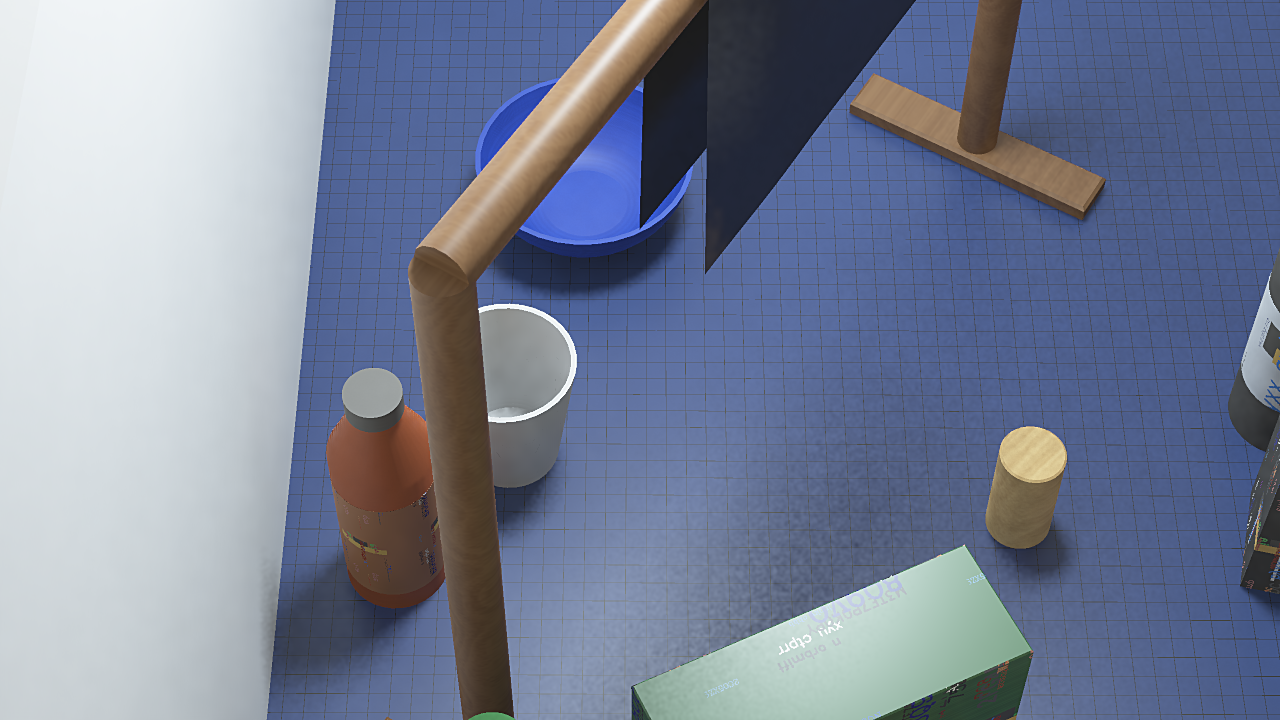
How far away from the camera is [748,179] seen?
44.51 inches

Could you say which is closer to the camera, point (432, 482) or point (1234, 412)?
point (432, 482)

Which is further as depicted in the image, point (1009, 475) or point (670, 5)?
point (1009, 475)

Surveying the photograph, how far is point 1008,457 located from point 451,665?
316 millimetres

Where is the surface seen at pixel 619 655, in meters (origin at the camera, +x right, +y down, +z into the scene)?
(-0.011, 0.158, 1.359)

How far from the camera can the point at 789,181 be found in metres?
1.545

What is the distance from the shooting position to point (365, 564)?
4.405ft

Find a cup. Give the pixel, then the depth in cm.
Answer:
(522, 386), 143.1 cm

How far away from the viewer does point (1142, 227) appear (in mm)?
1525

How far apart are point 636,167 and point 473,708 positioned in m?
0.464

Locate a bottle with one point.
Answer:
(385,493)

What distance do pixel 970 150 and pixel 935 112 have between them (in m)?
0.037

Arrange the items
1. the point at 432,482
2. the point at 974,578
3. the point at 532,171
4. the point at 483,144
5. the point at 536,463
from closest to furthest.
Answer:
the point at 532,171
the point at 974,578
the point at 432,482
the point at 536,463
the point at 483,144

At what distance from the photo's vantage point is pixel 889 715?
3.541ft

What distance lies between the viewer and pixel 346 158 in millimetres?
1555

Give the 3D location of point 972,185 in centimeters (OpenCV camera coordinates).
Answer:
(20.2, -10.6, 154.3)

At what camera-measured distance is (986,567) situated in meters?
1.390

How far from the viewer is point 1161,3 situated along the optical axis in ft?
5.346

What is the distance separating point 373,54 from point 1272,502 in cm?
63.3
